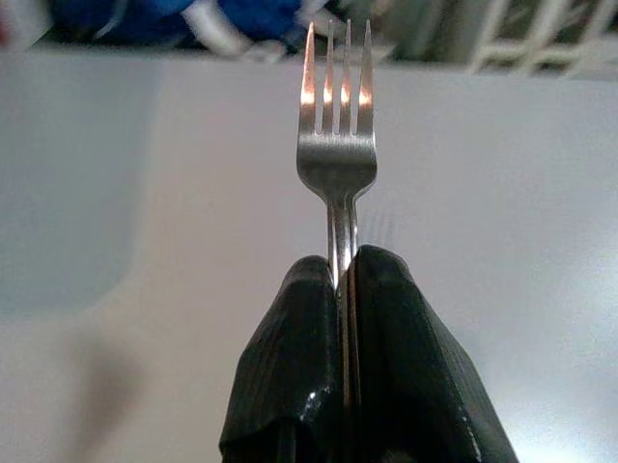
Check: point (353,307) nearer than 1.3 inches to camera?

no

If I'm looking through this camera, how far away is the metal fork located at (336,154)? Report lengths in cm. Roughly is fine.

12 centimeters

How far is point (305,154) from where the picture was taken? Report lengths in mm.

124 millimeters

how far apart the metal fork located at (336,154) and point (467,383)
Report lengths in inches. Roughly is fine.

3 inches

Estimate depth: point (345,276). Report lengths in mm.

93 millimeters

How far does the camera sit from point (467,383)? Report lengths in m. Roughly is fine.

0.06 meters

